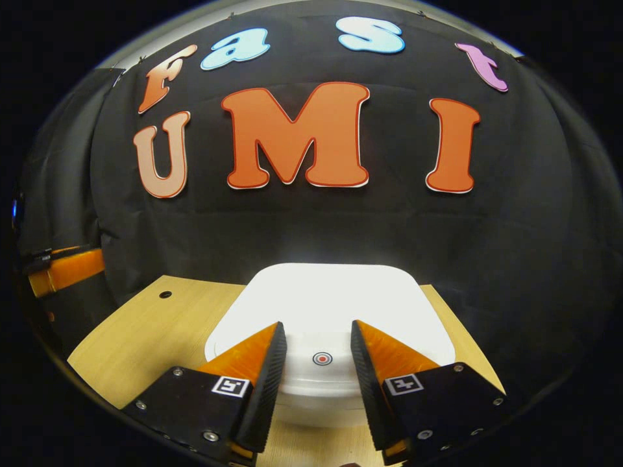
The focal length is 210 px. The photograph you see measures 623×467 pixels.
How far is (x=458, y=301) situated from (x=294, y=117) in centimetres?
86.8

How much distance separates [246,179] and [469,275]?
78.2 cm

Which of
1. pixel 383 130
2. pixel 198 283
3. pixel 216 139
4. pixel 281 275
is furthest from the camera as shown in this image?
pixel 198 283

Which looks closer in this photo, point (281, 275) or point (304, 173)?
point (281, 275)

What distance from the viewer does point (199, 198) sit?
1.740 feet

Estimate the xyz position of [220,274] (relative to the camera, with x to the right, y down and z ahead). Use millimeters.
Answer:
(-326, 162, 675)

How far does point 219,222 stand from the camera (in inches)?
22.19

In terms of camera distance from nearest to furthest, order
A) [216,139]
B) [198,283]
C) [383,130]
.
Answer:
[383,130], [216,139], [198,283]

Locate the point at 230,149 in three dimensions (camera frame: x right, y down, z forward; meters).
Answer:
(-0.201, -0.238, 0.449)

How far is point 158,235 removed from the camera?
24.85 inches

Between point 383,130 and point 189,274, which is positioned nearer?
point 383,130

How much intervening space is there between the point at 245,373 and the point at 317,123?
1.575 ft

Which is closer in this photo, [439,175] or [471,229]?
[439,175]

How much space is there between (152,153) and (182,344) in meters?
0.650

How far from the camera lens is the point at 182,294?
61.2 cm

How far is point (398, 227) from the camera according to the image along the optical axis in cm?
50.7

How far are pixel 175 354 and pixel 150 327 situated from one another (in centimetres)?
16.3

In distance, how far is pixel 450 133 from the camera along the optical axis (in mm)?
358

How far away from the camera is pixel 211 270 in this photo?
0.674 m

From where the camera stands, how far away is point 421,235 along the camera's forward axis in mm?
511

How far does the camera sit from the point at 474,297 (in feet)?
1.933

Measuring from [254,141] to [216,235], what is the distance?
33.5 cm

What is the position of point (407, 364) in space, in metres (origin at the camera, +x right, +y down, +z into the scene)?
(0.049, 0.077, 0.078)
